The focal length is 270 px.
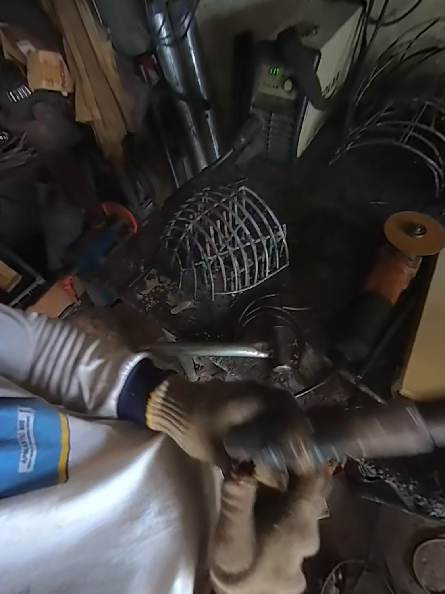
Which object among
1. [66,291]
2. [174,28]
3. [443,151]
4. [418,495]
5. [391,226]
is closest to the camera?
[418,495]

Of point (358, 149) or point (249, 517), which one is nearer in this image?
point (249, 517)

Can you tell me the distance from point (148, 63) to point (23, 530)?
1.379 metres

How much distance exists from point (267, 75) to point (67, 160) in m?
0.843

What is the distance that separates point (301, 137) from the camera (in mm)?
624

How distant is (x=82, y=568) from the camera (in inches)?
6.91

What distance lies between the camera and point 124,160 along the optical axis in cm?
105.5

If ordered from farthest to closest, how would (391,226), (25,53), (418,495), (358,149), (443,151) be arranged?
(25,53)
(358,149)
(443,151)
(391,226)
(418,495)

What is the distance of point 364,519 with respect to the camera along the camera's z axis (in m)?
0.928

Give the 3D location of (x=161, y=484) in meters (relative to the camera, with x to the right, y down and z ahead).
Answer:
(-0.058, 0.176, 0.254)

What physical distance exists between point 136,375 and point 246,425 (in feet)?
0.447

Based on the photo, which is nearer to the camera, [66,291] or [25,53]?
[25,53]

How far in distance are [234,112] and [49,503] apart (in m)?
1.223

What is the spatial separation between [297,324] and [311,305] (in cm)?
4.6

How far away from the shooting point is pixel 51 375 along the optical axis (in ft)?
0.941

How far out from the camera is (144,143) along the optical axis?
38.30 inches

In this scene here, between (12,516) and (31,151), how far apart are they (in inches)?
46.06

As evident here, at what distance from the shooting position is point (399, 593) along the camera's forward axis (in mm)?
923

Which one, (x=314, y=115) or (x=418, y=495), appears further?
(x=314, y=115)

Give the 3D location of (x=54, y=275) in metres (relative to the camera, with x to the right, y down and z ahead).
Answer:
(-0.836, -0.109, 1.344)

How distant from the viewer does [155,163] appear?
1.077 meters

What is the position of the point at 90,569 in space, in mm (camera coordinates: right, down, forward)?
(-87, 180, 179)

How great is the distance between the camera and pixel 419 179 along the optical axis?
0.684 meters
